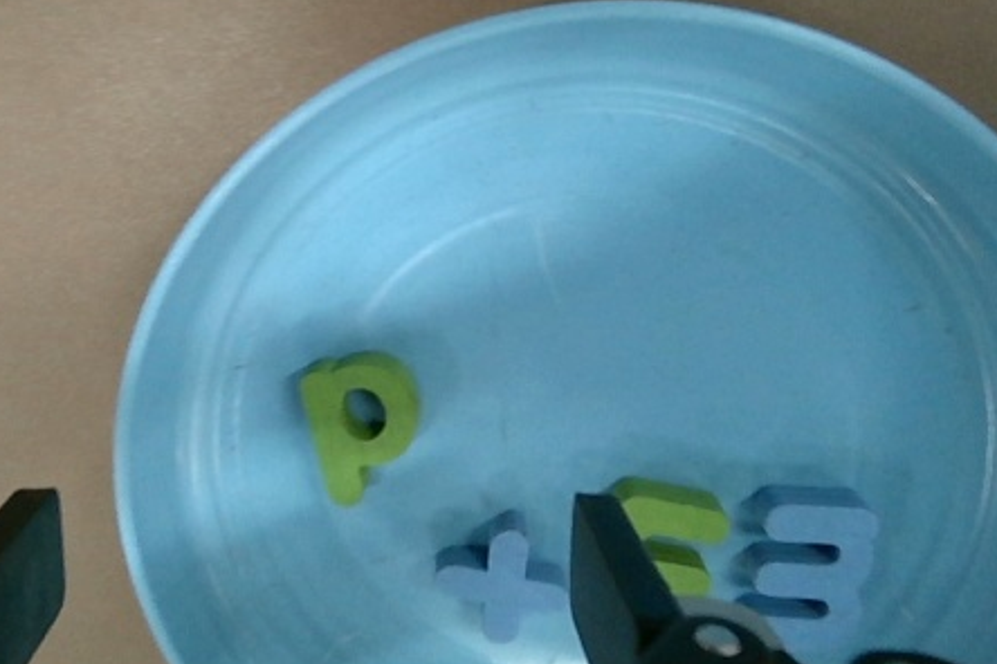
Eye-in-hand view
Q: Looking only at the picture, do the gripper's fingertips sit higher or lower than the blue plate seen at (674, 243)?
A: lower
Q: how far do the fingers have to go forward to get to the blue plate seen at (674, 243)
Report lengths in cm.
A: 2 cm
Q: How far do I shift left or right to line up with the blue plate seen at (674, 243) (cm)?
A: right: 7 cm
